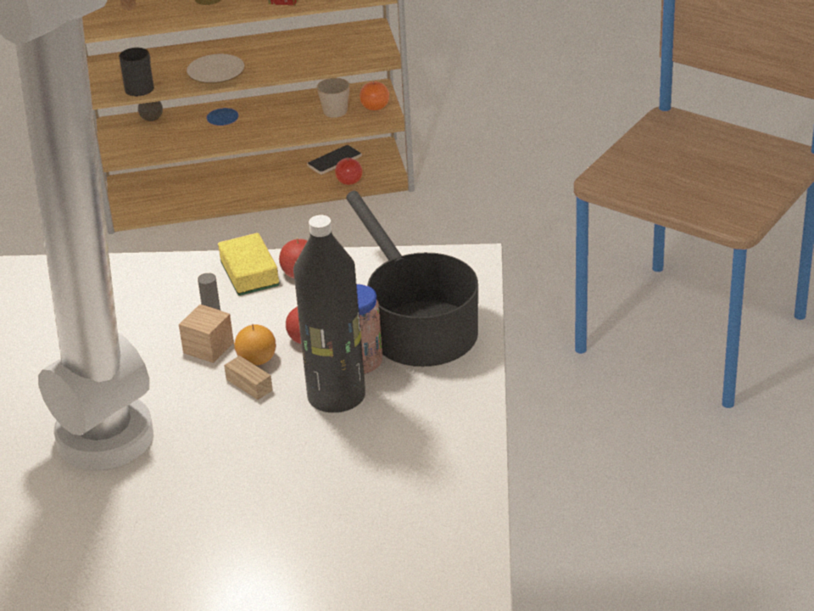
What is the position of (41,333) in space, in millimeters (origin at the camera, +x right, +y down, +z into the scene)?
(-580, 45, 2763)

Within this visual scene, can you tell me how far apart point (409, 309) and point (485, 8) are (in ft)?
9.54

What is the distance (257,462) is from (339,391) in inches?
6.35

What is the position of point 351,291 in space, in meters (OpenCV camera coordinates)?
(-0.078, -0.020, 2.465)

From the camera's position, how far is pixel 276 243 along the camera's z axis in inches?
177.61

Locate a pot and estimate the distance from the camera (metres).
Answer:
(421, 296), 2.770 metres

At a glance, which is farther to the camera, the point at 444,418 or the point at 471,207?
the point at 471,207

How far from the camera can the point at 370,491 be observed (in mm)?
2431

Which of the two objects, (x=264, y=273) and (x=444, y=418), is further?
(x=264, y=273)

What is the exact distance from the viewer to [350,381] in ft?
8.35

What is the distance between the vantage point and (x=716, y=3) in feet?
12.56

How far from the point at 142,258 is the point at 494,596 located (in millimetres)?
975

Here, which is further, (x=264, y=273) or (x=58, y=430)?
(x=264, y=273)

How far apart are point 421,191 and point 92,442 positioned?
229.2 centimetres

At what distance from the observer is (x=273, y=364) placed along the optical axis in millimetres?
2671

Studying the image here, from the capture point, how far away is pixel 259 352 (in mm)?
2636

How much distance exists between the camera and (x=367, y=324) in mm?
2582

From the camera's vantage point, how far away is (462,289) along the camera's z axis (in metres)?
2.73
